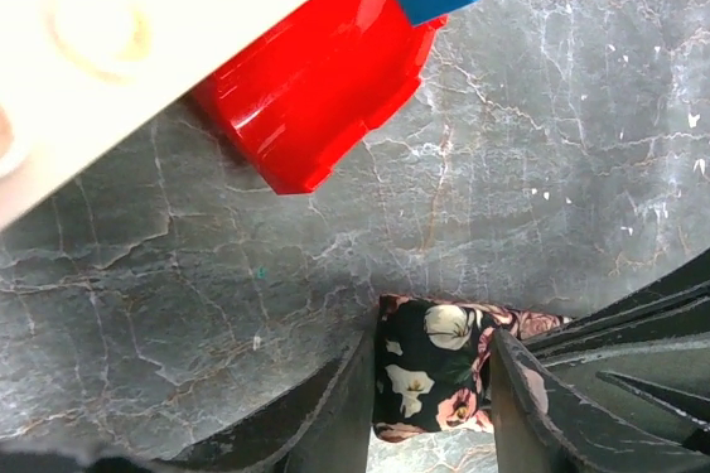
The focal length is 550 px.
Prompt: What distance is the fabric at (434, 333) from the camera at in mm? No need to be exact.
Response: 147 mm

